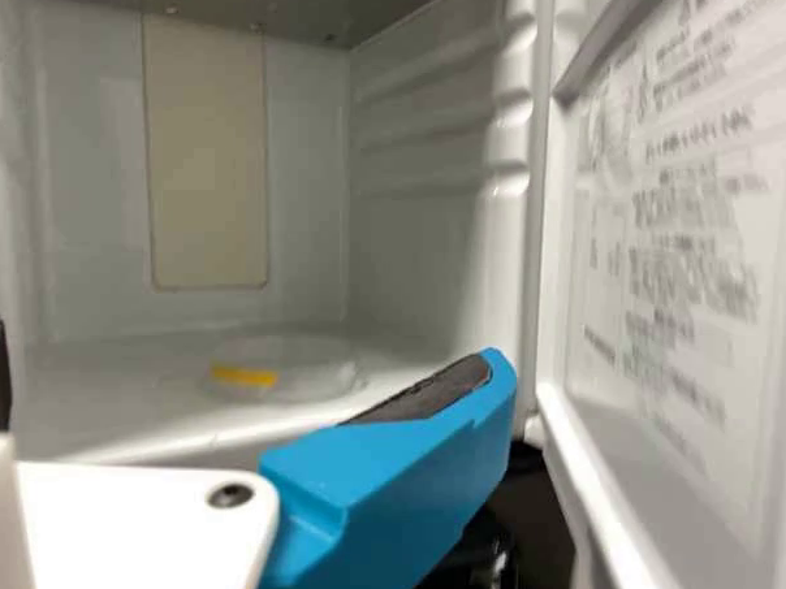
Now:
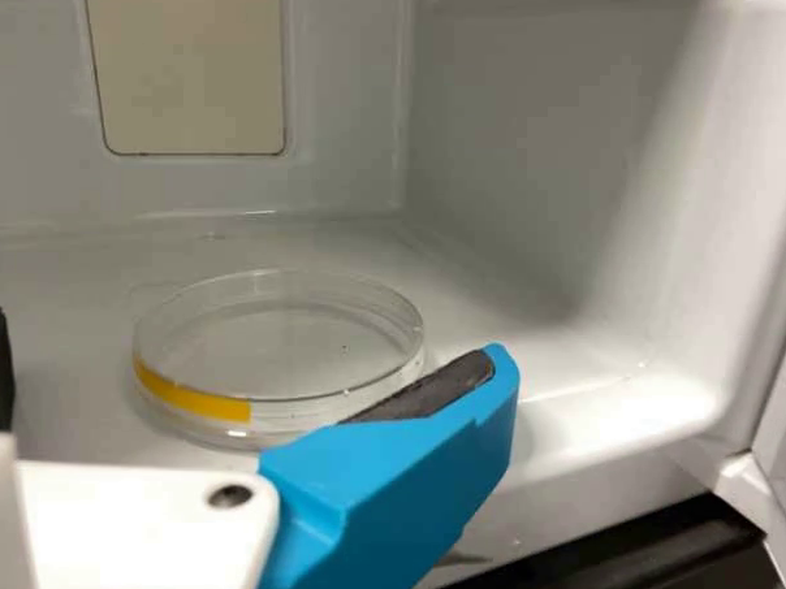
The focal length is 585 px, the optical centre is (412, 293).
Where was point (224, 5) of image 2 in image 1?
[232, 197]
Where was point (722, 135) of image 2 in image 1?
[493, 249]
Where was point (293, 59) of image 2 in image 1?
[274, 225]
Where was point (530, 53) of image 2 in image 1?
[412, 216]
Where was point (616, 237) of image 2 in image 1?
[461, 307]
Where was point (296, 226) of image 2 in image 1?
[276, 329]
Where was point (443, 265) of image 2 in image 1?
[373, 341]
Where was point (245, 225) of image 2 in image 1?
[242, 329]
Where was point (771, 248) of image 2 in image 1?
[517, 297]
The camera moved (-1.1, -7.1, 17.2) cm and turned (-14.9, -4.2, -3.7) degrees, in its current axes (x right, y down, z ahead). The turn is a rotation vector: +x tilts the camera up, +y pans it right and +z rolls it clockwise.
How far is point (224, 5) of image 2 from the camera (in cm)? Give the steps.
In image 1: (232, 197)
Lens distortion: small
Without the rotation = (232, 197) rotated by (14.9, 4.2, 3.7) degrees = (277, 22)
Disparity in x = 277 − 224 = 53 px
Pixels from centre = 277 − 412 = -135 px
Depth = (focal length × move right − pixels from centre × move ahead) / disparity = (585 × (-1.1) − (-135) × 17.2) / 53 = (-643.5 − (-2322)) / 53 = 1678.5 / 53 = 31.7 cm
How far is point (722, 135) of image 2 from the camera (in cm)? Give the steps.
In image 1: (493, 249)
Lens distortion: small
Without the rotation = (493, 249) rotated by (14.9, 4.2, 3.7) degrees = (551, 95)
Disparity in x = 551 − 722 = -171 px
Pixels from centre = 551 − 412 = 139 px
Depth = (focal length × move right − pixels from centre × move ahead) / disparity = (585 × (-1.1) − 139 × 17.2) / (-171) = (-643.5 − 2390.8) / (-171) = -3034.3 / (-171) = 17.7 cm
